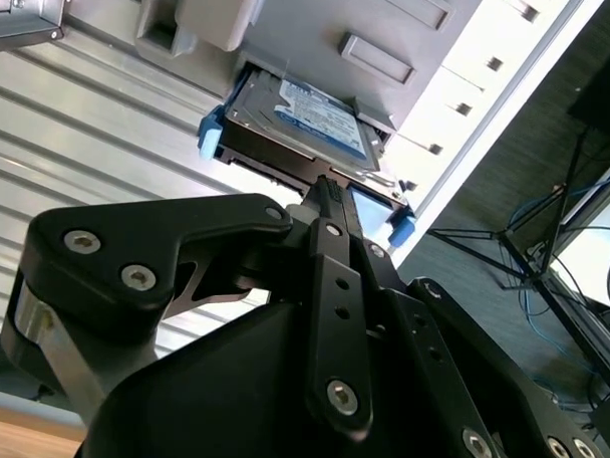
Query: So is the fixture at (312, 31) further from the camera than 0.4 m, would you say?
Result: no
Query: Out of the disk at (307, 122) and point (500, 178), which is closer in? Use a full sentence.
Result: Of the disk at (307, 122) and point (500, 178), the lower depth value goes to the disk at (307, 122).
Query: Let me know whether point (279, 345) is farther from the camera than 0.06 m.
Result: yes
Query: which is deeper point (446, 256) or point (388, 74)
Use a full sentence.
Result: Between point (446, 256) and point (388, 74), the object deeper in the scene is point (446, 256).
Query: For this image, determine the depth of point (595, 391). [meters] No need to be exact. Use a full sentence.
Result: The range from the camera to point (595, 391) is 1.75 m.
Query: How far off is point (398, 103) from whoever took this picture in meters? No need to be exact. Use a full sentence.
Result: Point (398, 103) is at a depth of 0.32 m.
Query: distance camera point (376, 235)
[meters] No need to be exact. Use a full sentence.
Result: From the lens, point (376, 235) is about 0.21 m away.
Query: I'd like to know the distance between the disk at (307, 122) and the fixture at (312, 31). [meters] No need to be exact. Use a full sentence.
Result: The real-world distance between the disk at (307, 122) and the fixture at (312, 31) is approximately 0.11 m.
